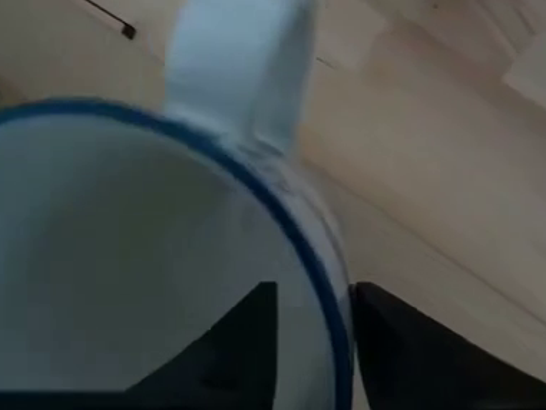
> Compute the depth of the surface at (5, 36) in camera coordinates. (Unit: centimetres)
41.2 centimetres
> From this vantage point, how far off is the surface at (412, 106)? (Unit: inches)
12.1 inches
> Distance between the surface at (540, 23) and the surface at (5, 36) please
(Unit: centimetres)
41.9 centimetres
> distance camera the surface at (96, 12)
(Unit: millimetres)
384 millimetres
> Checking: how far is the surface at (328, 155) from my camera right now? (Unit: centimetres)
32.2 centimetres
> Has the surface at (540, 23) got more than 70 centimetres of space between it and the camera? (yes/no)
No
